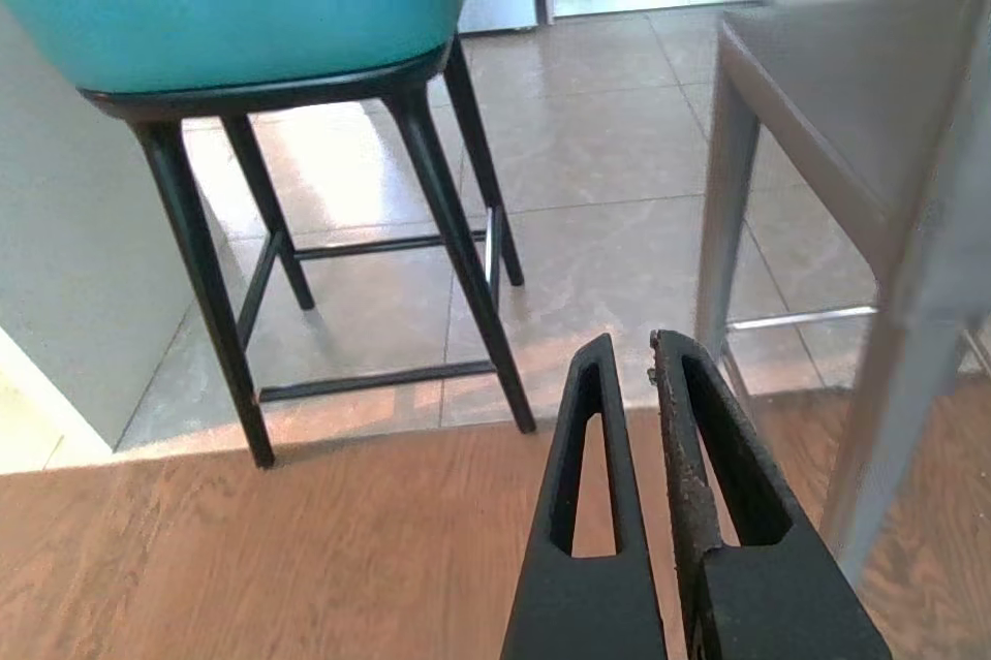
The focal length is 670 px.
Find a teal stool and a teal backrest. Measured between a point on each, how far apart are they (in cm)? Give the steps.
Teal stool: pixel (171, 59), depth ≈ 57.8 cm
Teal backrest: pixel (124, 43), depth ≈ 56.4 cm
Gap in the image plane ≈ 3.1 cm
Depth gap = 57.8 - 56.4 = 1.4 cm
Distance = sqrt(gap in the image plane^2 + depth gap^2) = sqrt(3.1^2 + 1.4^2) = 3.4 cm
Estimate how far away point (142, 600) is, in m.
0.85
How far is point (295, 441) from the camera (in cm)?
102.1
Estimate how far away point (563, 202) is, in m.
1.47
